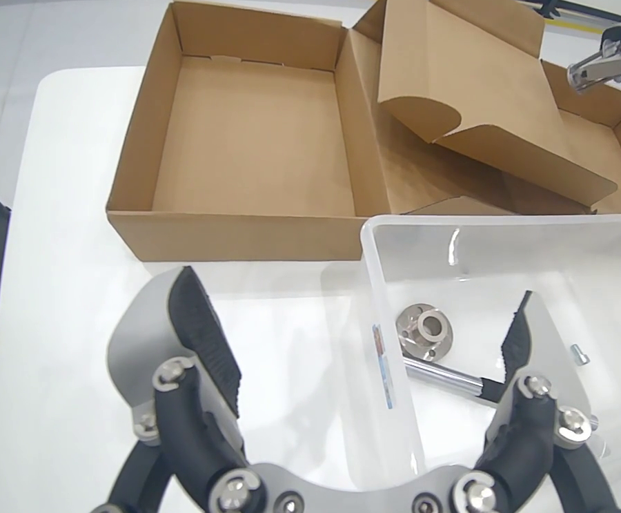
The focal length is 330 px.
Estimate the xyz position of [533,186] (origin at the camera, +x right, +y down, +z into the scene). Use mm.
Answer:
(251, -80, 352)

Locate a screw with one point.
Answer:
(579, 355)

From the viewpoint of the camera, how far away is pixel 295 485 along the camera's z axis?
6.2 cm

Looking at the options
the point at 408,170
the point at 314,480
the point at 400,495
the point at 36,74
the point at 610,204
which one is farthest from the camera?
the point at 36,74

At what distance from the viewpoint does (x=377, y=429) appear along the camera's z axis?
10.45 inches

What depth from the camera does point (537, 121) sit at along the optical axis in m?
0.391

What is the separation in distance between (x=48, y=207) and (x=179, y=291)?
1.060ft

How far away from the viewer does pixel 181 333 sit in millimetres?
92

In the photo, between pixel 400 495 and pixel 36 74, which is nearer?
pixel 400 495

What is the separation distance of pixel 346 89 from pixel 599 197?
1.028 feet

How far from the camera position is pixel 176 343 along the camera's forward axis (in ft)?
0.294

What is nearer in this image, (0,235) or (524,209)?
(524,209)

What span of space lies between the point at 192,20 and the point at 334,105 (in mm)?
199

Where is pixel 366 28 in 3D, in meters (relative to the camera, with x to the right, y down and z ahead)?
(0.074, -0.301, 0.442)

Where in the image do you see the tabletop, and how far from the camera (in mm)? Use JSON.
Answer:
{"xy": [65, 187], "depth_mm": 347}

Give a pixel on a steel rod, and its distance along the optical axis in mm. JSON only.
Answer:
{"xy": [452, 383], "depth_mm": 285}

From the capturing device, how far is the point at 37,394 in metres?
0.256

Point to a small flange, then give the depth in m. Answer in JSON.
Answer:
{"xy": [424, 328], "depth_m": 0.305}

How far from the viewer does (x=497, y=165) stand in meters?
0.310

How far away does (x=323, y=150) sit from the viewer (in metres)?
0.414

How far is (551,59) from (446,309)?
2.368 m
